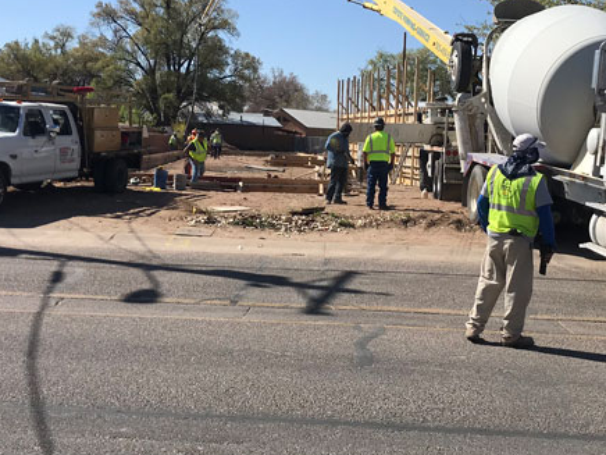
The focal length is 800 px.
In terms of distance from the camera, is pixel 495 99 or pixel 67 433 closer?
pixel 67 433

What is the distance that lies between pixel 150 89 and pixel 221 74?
590 centimetres

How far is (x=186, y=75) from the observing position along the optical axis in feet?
216

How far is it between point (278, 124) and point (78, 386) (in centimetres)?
7265

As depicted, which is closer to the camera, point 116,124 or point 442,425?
point 442,425

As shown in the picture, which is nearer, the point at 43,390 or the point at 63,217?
the point at 43,390

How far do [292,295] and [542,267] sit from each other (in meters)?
2.78

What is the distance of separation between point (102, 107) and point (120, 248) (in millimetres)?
7820

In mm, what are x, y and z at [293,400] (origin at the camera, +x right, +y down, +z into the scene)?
(-55, 1117, 5217)

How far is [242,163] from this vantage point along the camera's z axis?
37.8 meters

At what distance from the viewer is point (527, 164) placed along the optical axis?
6.79 meters

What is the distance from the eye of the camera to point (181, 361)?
6067mm

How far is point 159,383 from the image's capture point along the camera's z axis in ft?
18.1

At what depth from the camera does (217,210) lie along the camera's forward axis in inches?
612

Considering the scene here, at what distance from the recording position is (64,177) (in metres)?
17.4

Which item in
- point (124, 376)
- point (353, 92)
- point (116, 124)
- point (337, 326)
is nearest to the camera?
point (124, 376)

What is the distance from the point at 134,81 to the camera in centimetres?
6551

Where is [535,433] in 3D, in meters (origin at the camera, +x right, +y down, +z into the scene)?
(1.38, 1.22, 4.69)

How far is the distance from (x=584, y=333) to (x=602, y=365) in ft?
3.74

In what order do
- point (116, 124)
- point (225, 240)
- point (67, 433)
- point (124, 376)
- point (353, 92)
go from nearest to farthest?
1. point (67, 433)
2. point (124, 376)
3. point (225, 240)
4. point (116, 124)
5. point (353, 92)

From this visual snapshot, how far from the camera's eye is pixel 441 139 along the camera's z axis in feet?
62.3

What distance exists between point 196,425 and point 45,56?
70.0m

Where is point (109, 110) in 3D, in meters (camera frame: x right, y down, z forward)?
(-4.53, -2.75, 18.91)
